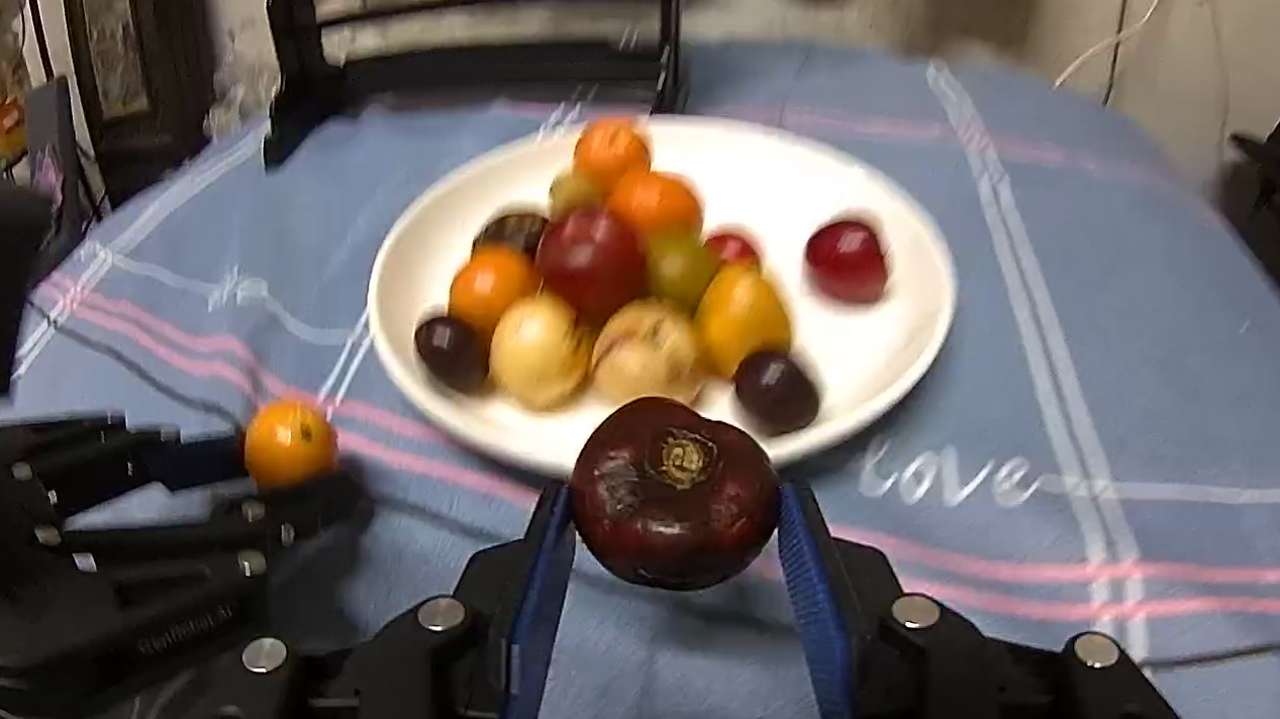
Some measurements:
A point further along the ray from the orange fruit located at 288,442 past the dark purple fruit located at 677,505 lies on which side of the dark purple fruit located at 677,505, right or left?
Answer: Right.
Would pushing the orange fruit located at 288,442 to the left, as seen from the camera, move it toward the dark purple fruit located at 677,505?
Answer: No.
Suppose the picture is rotated 270 degrees clockwise. Is the plate located at 902,326 then in the bottom or top half?
Answer: Top.
